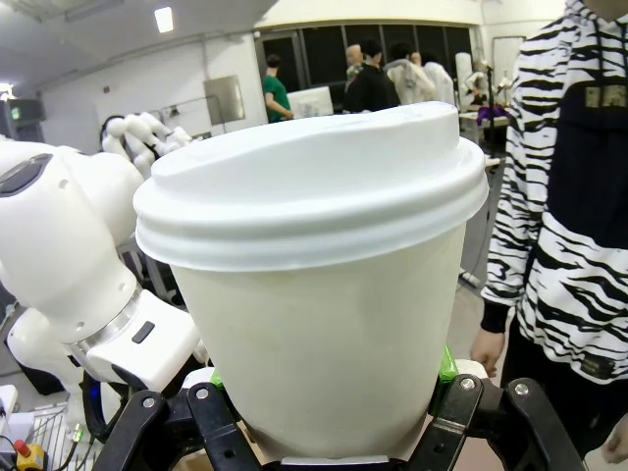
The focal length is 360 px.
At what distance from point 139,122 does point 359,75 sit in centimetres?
182.8

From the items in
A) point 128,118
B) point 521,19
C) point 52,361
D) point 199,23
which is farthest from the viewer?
point 521,19

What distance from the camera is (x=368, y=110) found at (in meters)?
2.84

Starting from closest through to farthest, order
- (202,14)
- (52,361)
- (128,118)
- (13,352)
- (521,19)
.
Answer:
(13,352), (52,361), (128,118), (202,14), (521,19)

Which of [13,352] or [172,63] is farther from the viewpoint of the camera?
[172,63]

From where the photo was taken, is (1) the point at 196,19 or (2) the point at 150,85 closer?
(1) the point at 196,19

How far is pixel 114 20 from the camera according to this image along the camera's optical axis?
2.70m

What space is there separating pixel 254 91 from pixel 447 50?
410.5 cm

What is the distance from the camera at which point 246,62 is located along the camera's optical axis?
5.55 meters

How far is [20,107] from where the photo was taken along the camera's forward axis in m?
3.93

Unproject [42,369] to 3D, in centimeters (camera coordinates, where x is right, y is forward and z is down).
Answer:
(-59.1, 58.4, 27.6)

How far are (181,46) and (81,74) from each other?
1.78 m

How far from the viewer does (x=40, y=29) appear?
2.01 m

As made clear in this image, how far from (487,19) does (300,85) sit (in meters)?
4.18

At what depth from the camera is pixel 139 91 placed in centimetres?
508.6

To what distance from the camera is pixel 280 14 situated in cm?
519.4

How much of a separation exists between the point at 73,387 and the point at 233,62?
5.96 m

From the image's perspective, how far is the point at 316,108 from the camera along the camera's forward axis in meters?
4.76

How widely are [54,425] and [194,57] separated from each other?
5896 millimetres

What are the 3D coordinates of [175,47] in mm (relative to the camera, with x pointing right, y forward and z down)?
(-2307, 5039, -3256)

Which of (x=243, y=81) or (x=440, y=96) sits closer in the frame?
(x=440, y=96)

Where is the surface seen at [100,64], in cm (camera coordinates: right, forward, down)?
(-353.3, 466.3, -296.4)

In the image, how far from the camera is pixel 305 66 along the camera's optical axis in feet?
18.94
